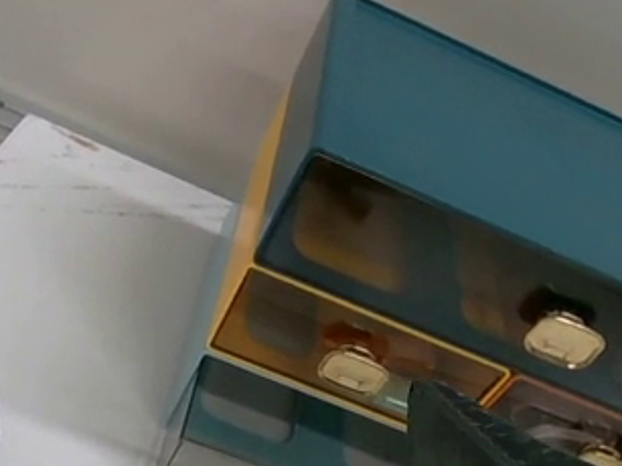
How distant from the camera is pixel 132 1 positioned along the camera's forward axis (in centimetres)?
68.2

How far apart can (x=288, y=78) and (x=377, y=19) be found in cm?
16.4

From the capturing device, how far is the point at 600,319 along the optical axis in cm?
43.1

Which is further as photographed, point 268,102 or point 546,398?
point 268,102

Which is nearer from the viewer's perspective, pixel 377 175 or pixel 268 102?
pixel 377 175

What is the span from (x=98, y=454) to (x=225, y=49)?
1.227ft

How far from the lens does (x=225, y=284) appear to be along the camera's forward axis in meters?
0.491

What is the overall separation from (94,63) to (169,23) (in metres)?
0.082

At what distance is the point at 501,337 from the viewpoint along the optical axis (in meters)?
0.442

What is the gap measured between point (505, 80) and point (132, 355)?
320mm

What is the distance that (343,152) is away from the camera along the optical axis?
0.393 metres

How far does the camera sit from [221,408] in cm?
53.6

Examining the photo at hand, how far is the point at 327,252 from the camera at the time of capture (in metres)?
0.418

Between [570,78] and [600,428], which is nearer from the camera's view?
[600,428]

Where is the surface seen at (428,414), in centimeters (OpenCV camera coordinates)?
(2.0, 3.1, 13.4)

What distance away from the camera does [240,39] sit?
0.690m

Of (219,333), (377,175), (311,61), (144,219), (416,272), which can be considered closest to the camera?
(377,175)

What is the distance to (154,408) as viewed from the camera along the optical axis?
0.519 meters

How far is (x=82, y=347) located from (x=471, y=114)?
0.294 metres

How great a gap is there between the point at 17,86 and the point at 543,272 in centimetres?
53.1

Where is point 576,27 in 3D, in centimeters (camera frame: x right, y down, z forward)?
(20.5, -15.9, 66.0)

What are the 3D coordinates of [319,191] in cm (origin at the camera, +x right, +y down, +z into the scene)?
(0.3, -2.0, 39.7)

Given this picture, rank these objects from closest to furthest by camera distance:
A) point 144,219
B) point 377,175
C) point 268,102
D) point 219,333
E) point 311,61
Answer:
1. point 377,175
2. point 219,333
3. point 311,61
4. point 144,219
5. point 268,102
